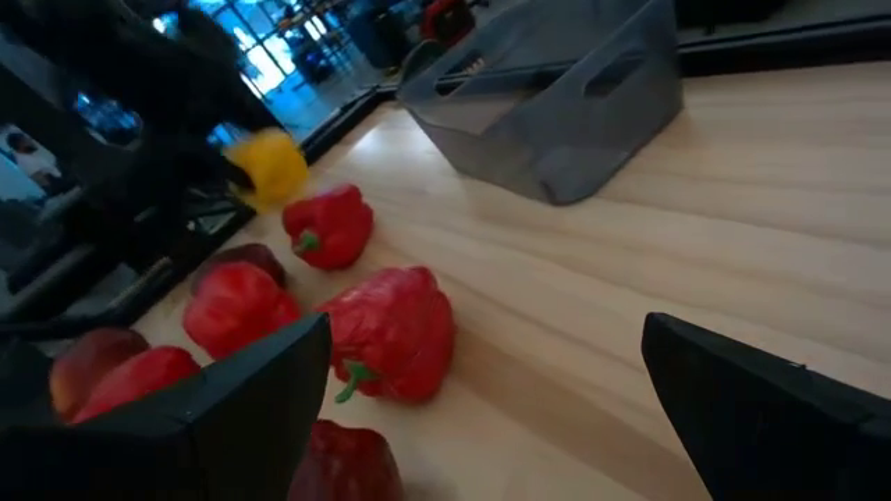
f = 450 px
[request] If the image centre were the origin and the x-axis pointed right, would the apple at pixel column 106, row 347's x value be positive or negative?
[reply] Negative
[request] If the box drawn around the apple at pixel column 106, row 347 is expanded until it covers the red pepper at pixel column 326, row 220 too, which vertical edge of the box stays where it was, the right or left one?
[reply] Left
